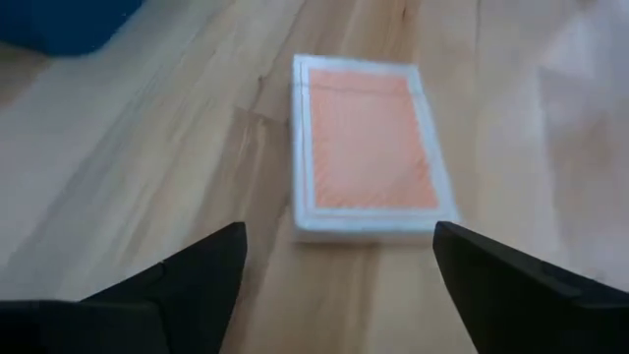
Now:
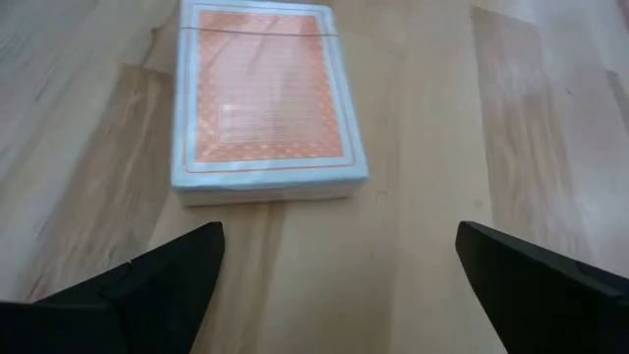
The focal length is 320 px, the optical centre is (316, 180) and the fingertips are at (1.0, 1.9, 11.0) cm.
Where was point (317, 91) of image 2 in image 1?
[411, 147]
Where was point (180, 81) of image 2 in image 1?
[298, 134]
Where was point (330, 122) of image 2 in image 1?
[425, 177]
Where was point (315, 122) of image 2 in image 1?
[412, 176]
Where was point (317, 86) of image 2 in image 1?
[411, 141]
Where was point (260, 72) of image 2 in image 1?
[362, 128]
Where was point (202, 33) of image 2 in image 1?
[313, 90]
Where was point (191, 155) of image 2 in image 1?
[311, 202]
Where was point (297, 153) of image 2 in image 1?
[397, 204]
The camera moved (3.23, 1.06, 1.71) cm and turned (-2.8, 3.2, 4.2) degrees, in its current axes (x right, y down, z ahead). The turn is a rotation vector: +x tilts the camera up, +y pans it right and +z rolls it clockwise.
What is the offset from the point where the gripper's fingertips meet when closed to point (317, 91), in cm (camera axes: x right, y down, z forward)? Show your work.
Same point in image 1: (411, 147)
Lens distortion: small
With the camera's turn undone = (411, 147) rotated by (2.8, -3.2, -4.2) degrees = (389, 126)
Parallax in x = 389 - 317 = 72 px
Pixels from centre = 389 - 316 = 73 px
Depth = (focal length * move right - pixels from centre * move ahead) / parallax = (320 * 3.23 - 73 * 1.71) / 72 = (1033.6 - 124.83) / 72 = 908.77 / 72 = 12.6 cm
Right of the camera = (x - centre x) * depth / focal length = (317 - 316) * 12.6 / 320 = 0.0 cm
Down from the camera = (y - centre y) * depth / focal length = (91 - 180) * 12.6 / 320 = -3.5 cm
From the fingertips = (right, down, depth) - fingertips = (0.0, -3.5, 12.6) - (1.0, 1.9, 11.0) = (-1.0, -5.4, 1.6) cm
Between the fingers? no
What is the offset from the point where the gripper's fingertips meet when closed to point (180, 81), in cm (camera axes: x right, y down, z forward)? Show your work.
Same point in image 1: (298, 134)
Lens distortion: small
With the camera's turn undone = (298, 134) rotated by (2.8, -3.2, -4.2) degrees = (276, 120)
Parallax in x = 276 - 180 = 96 px
Pixels from centre = 276 - 316 = -40 px
Depth = (focal length * move right - pixels from centre * move ahead) / parallax = (320 * 3.23 - (-40) * 1.71) / 96 = (1033.6 - (-68.4)) / 96 = 1102 / 96 = 11.5 cm
Right of the camera = (x - centre x) * depth / focal length = (180 - 316) * 11.5 / 320 = -4.9 cm
Down from the camera = (y - centre y) * depth / focal length = (81 - 180) * 11.5 / 320 = -3.6 cm
From the fingertips = (right, down, depth) - fingertips = (-4.9, -3.6, 11.5) - (1.0, 1.9, 11.0) = (-5.9, -5.5, 0.5) cm
Between the fingers? no
